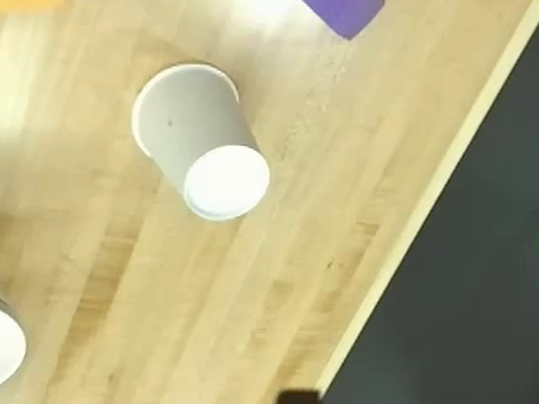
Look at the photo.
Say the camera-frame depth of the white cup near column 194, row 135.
0.576 m
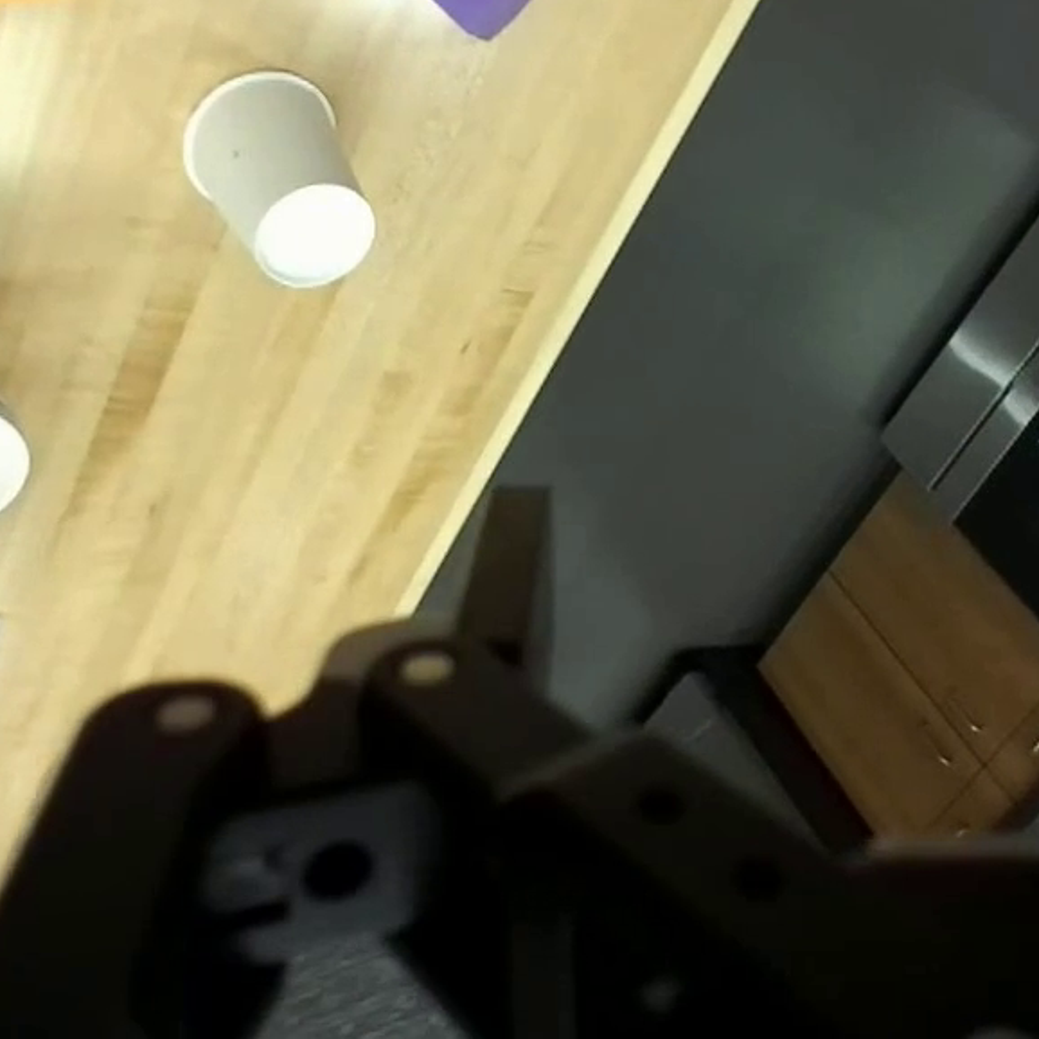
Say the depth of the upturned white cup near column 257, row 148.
0.620 m
